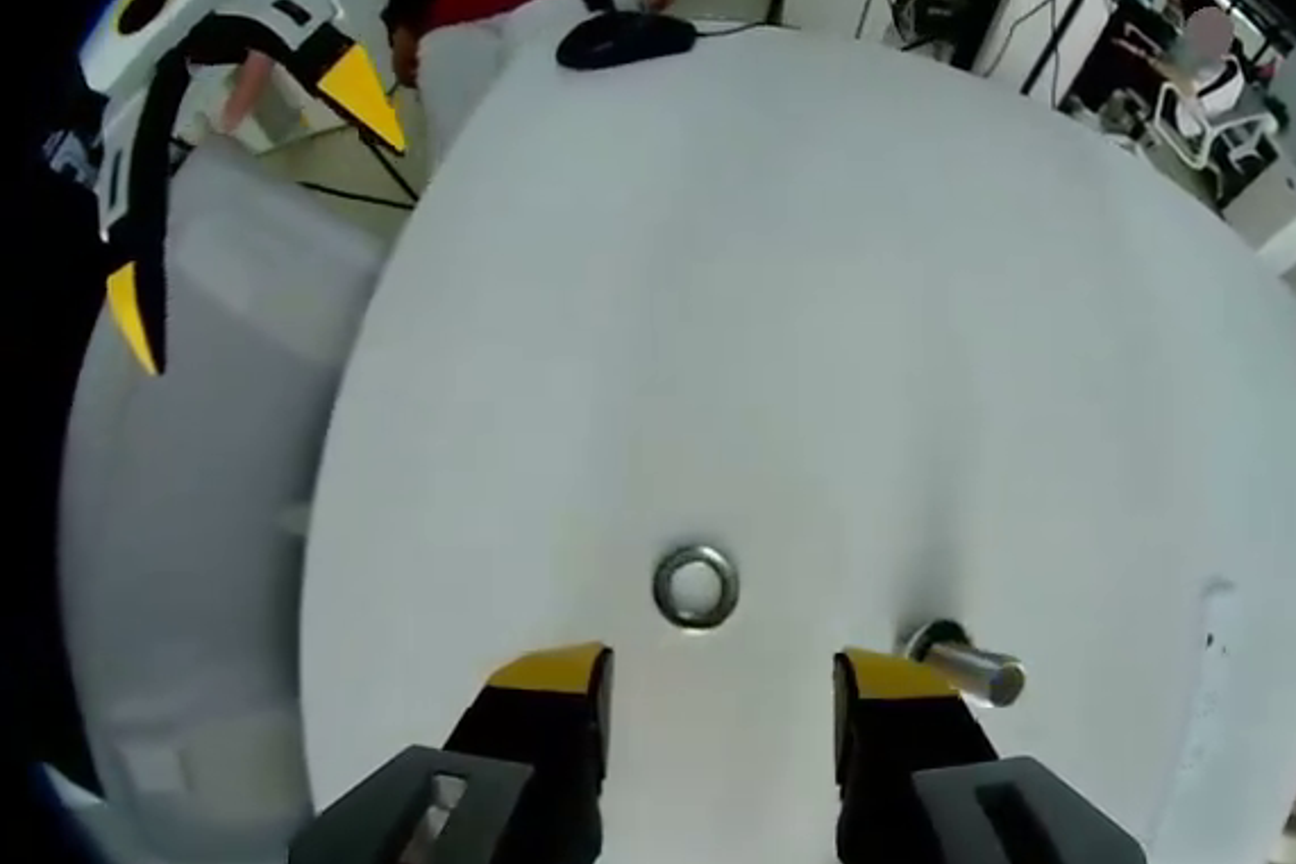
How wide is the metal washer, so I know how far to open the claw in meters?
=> around 0.034 m
